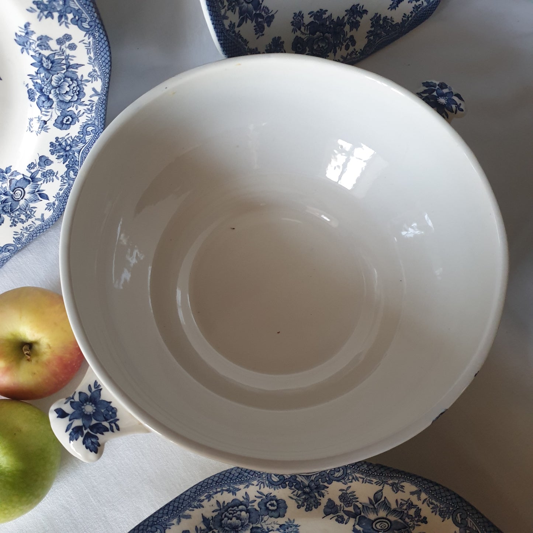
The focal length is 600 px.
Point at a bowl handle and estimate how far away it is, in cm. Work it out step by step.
Location: (91, 419)
Edge pixels: (50, 421), (136, 418)
Size in pixels = √((136 − 50)² + (421 − 418)²) = 86 px
True size ≈ 4.1 cm
Depth = focal length × true size ÷ size in pixels = 600 × 4.1 ÷ 86 = 28.6 cm
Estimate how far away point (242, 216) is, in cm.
37.6
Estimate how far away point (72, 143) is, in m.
0.340
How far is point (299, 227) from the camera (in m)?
0.375
